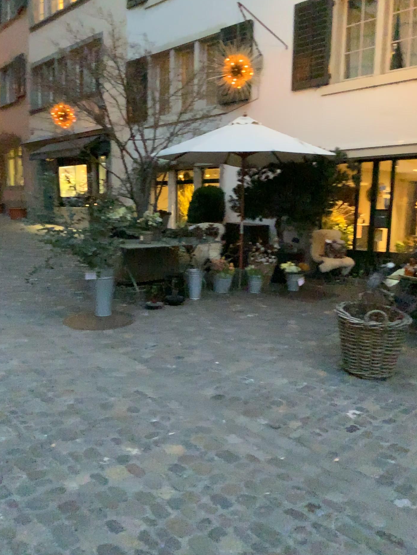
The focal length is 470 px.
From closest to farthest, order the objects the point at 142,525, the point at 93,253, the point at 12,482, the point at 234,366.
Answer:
the point at 142,525 < the point at 12,482 < the point at 234,366 < the point at 93,253

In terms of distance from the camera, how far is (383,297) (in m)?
4.85

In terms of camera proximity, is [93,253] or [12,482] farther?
[93,253]

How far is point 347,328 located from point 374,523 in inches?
71.0

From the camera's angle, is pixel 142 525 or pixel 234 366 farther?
pixel 234 366

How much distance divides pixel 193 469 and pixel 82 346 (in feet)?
6.74

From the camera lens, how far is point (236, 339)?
4486mm

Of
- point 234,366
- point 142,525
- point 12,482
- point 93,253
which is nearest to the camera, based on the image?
point 142,525

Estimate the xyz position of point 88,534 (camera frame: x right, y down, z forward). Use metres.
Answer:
(-0.46, 1.00, 1.85)

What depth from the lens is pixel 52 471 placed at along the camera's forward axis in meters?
2.25

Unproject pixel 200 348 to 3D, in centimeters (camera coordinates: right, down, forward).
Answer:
(-7, 63, 421)

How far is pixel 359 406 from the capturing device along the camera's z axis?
3228 millimetres

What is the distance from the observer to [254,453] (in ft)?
8.36

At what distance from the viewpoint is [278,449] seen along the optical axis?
103 inches

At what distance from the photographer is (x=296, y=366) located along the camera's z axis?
12.8 feet

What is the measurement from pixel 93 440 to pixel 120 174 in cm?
294

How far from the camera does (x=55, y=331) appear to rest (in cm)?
446

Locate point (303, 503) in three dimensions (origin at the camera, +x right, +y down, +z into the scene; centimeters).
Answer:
(43, 102, 215)

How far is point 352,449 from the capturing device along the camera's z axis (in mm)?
2671

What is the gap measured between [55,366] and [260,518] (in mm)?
2111

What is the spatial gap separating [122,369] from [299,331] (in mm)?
2007

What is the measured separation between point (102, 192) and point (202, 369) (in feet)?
7.38
